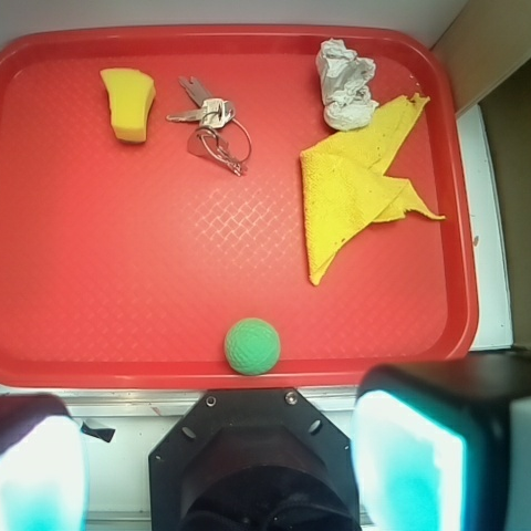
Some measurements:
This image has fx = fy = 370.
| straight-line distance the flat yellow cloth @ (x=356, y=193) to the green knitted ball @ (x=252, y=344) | 14.5 centimetres |
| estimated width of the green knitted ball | 3.9 centimetres |
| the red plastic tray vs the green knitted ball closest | the green knitted ball |
